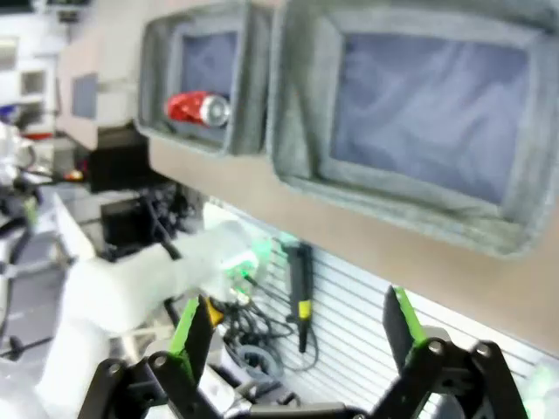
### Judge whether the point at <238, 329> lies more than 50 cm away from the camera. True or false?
true

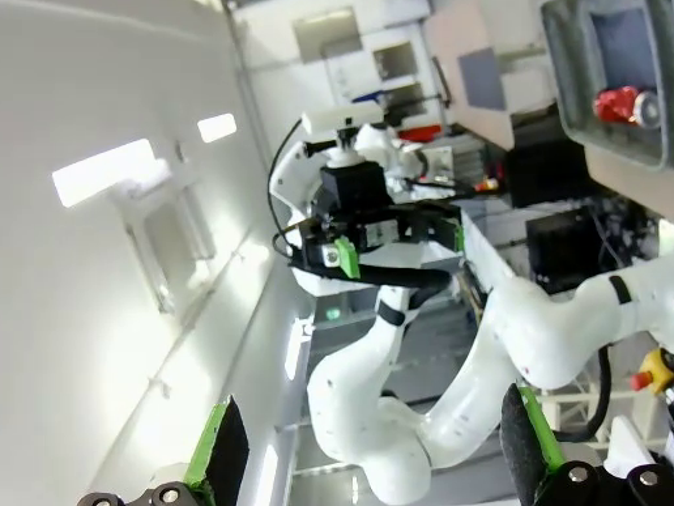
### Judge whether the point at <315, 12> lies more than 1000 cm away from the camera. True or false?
false

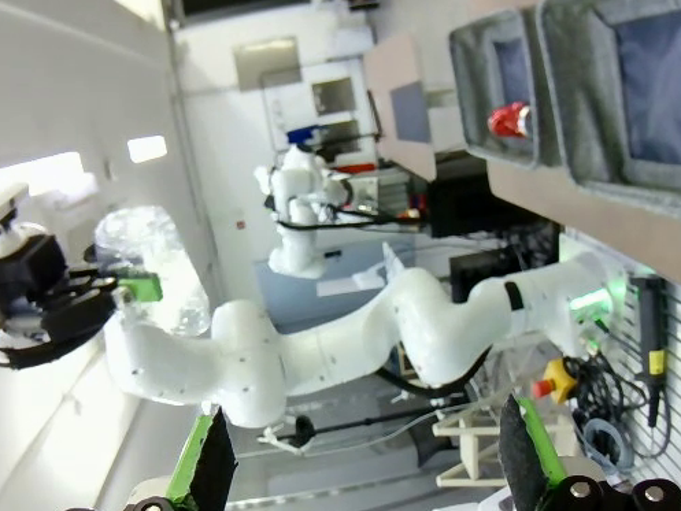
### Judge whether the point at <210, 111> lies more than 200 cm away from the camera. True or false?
true

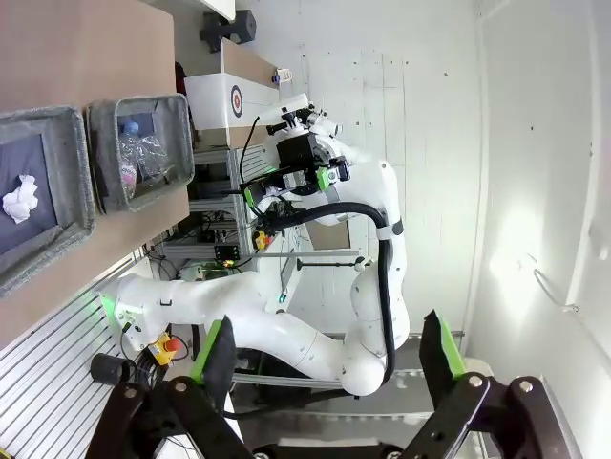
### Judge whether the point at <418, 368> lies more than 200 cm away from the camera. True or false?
true

